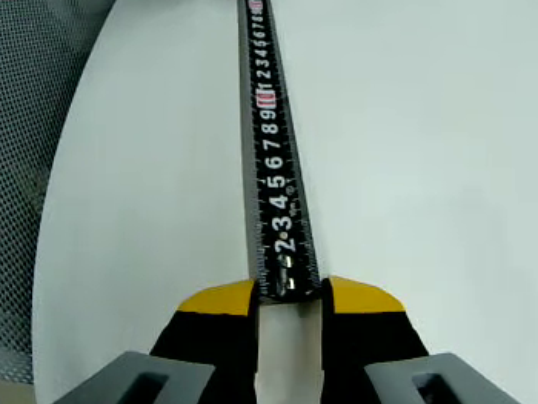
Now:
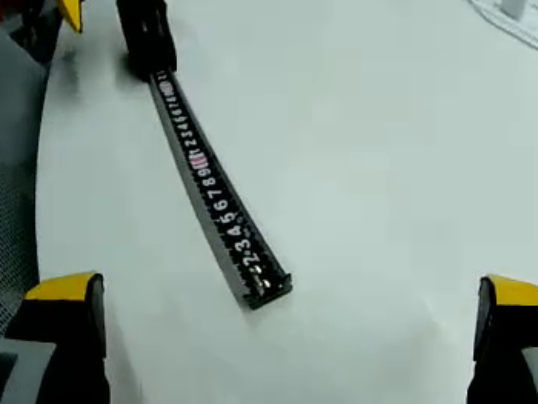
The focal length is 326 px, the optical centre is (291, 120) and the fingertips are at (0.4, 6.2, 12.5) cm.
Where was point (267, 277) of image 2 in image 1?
[296, 275]
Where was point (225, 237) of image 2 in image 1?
[264, 206]
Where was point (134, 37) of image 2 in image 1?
out of view
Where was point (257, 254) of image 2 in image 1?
[295, 242]
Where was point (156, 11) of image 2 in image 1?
out of view
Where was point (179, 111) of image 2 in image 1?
[262, 34]
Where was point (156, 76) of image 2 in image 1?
out of view
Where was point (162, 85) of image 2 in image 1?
[251, 1]
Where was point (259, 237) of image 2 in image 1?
[305, 221]
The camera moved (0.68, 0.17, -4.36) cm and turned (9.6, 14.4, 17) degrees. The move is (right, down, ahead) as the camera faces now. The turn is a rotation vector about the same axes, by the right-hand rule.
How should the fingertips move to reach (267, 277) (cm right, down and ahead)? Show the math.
Match in image 1: (296, 275)
Lens distortion: significant, but it mostly cancels in the depth
With the camera's turn undone = (296, 275) rotated by (-9.6, -14.4, -17) degrees = (270, 353)
Parallax in y = 353 - 277 = 76 px
Pixels from centre = 353 - 120 = 233 px
Depth = (focal length * move down - pixels from centre * move ahead) / parallax = (326 * 0.17 - 233 * (-4.36)) / 76 = (55.42 - (-1015.88)) / 76 = 1071.3 / 76 = 14.1 cm
Right of the camera: about -1.1 cm
Down from the camera: about 7.4 cm
Offset = (right, down, depth) - fingertips = (-1.1, 7.4, 14.1) - (0.4, 6.2, 12.5) = (-1.5, 1.2, 1.6) cm
Is that point where the fingertips would close? no
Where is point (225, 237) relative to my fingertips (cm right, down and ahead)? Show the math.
Match in image 1: (264, 206)
Lens distortion: too large to triangulate
Estimated depth: about 16.6 cm
Right of the camera: about -3.6 cm
Down from the camera: about 6.4 cm
Offset = (right, down, depth) - fingertips = (-3.6, 6.4, 16.6) - (0.4, 6.2, 12.5) = (-4.0, 0.2, 4.1) cm
Is that point where the fingertips would close? no
